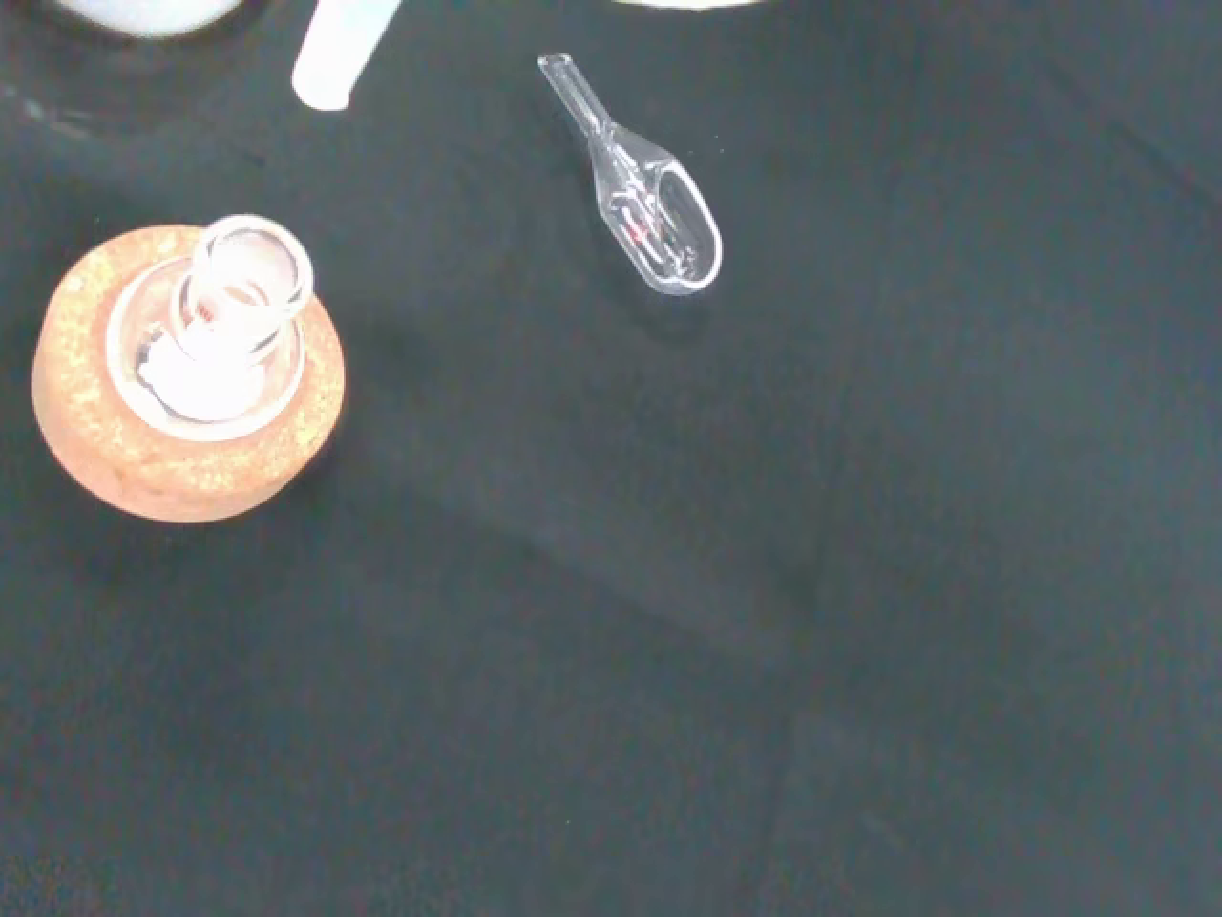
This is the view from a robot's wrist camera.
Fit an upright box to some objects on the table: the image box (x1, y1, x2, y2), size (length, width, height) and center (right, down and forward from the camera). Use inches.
- clear plastic scoop: [538, 53, 722, 296]; [4.1, 1.2, 0.9]; [0.3, -4.4, 17.8] in

